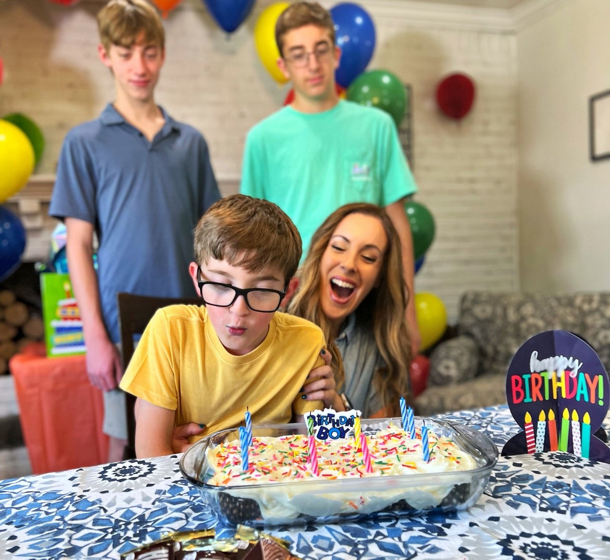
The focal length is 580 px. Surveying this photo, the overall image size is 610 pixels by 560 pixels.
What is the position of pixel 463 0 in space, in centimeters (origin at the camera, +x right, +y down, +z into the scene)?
(124, -219, 452)

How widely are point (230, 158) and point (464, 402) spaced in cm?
231

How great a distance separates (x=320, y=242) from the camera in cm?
155

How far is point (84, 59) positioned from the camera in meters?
3.78

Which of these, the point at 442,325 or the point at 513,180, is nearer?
the point at 442,325

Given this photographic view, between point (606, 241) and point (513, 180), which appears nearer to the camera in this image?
point (606, 241)

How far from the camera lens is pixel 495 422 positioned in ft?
4.05

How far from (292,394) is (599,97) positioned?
3831 mm

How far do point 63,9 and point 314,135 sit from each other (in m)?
2.60

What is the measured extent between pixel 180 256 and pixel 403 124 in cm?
298

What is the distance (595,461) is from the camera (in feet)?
3.26

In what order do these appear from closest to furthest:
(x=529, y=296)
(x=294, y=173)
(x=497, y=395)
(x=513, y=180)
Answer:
(x=294, y=173) < (x=497, y=395) < (x=529, y=296) < (x=513, y=180)

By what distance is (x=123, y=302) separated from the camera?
5.09 ft

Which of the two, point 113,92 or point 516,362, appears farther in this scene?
point 113,92

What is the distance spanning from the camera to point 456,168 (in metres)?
4.83

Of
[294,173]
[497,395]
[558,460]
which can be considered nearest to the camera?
[558,460]

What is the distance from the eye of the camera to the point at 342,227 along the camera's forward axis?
1.53 m

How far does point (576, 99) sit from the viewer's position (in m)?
4.27

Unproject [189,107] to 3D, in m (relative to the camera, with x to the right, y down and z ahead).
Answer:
(-0.81, -1.21, 4.05)

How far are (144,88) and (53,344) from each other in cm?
142

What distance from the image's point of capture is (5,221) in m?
2.98

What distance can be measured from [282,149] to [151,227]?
547mm

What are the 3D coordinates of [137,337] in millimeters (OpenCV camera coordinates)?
(-634, 216, 2182)
